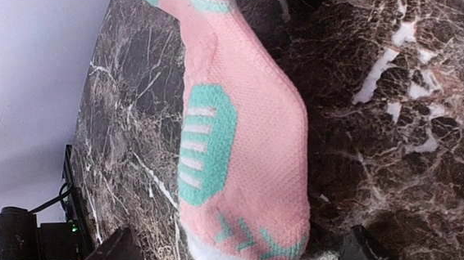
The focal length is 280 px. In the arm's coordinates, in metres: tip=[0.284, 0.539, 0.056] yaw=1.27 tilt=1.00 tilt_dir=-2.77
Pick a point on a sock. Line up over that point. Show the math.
Sock: pixel (242, 167)
Where the gripper would land: (271, 238)
Gap right in the picture ≈ -0.013 m
Gap up in the picture ≈ 0.024 m
Picture right, in the arm's axes = (cos(yaw), sin(yaw)) = (cos(1.27), sin(1.27)) = (0.296, 0.955)
Picture up, in the arm's axes = (-sin(yaw), cos(yaw)) = (-0.955, 0.296)
Move = gap right * picture right + gap up * picture up = -0.013 * (0.296, 0.955) + 0.024 * (-0.955, 0.296) = (-0.027, -0.005) m
New position = tip + move = (0.284, 0.539) + (-0.027, -0.005) = (0.257, 0.534) m
Distance to move = sqrt((-0.027)^2 + (-0.005)^2) = 0.027 m
Lined up before moving (within 0.02 m)? 0.027 >= 0.02, so no
